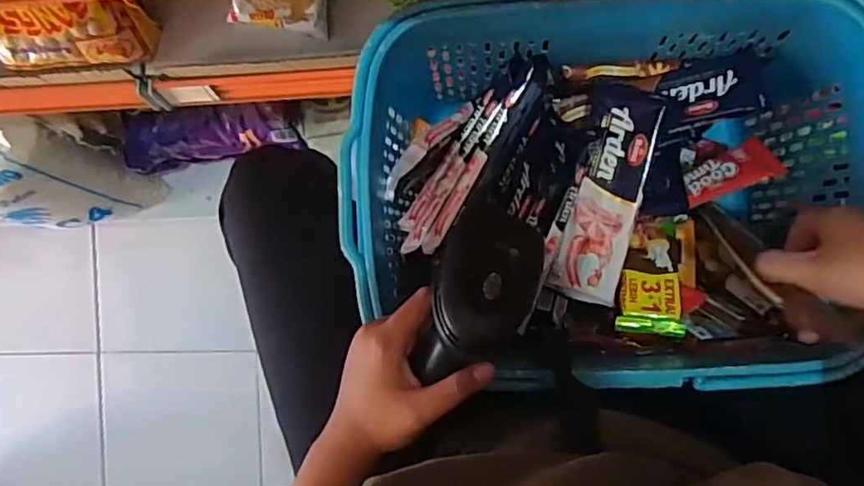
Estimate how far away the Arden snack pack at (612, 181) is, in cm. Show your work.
Edge pixels: (631, 88), (575, 300)
Real size ≈ 18.0 cm
Size in pixels = √((631 - 575)² + (300 - 88)²) = 219 px
Focal length ≈ 610 px
Depth = focal length · real size / size in pixels = 610 · 18.0 / 219 = 50.1 cm
